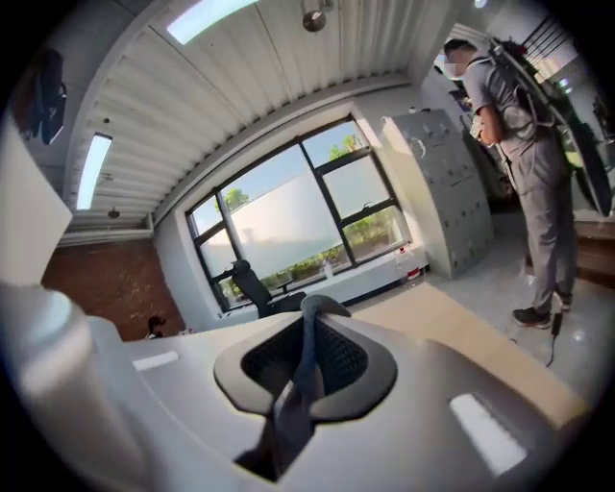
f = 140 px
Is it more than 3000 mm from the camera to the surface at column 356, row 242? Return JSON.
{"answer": false}

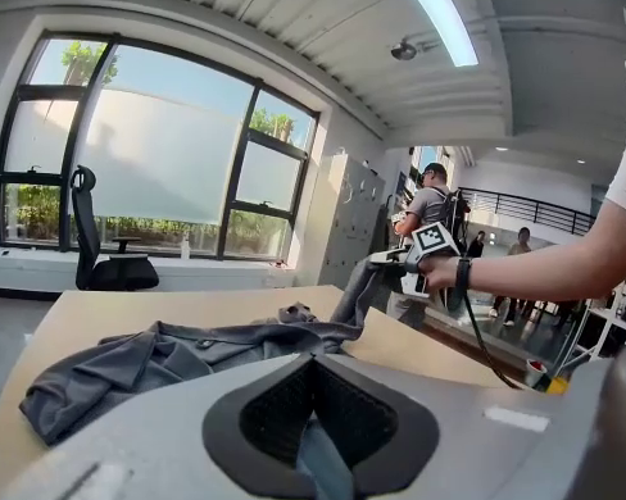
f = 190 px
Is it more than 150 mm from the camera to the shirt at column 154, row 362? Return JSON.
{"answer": true}

